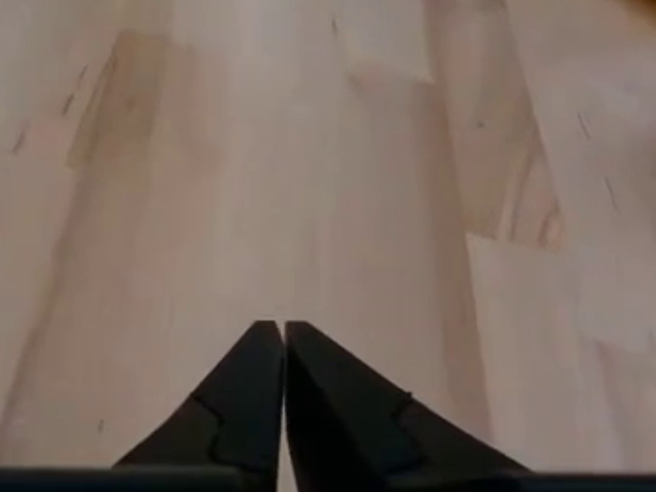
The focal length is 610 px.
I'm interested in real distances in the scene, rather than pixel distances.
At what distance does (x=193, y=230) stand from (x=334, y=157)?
0.067 m

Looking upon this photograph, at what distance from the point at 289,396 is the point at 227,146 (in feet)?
0.468

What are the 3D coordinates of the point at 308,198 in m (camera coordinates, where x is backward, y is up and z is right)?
(-0.217, 0.017, -0.008)

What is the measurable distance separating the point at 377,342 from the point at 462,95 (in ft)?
0.455

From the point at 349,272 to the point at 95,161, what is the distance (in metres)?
0.091

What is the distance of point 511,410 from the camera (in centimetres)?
20.0

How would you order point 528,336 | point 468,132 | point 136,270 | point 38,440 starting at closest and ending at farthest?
1. point 38,440
2. point 136,270
3. point 528,336
4. point 468,132

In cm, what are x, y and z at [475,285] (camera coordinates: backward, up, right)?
(-22.3, -1.4, 5.0)

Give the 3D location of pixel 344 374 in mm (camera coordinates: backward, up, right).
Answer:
(-83, -17, 2)

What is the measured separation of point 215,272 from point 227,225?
1.9cm

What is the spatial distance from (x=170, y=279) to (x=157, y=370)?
0.095 ft

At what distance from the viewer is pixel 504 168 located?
0.870 ft

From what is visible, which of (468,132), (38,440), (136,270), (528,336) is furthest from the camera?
(468,132)

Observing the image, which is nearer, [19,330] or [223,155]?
[19,330]

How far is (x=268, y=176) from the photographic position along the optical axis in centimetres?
21.5

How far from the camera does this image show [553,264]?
24.4 cm

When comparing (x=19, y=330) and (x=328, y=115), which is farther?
(x=328, y=115)

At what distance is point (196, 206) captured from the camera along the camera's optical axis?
197 millimetres

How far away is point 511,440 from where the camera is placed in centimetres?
19.3

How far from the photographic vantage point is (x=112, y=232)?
0.180 metres

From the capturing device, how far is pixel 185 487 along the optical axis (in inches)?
1.34

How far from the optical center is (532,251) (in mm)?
244

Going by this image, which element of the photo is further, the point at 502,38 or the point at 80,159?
the point at 502,38
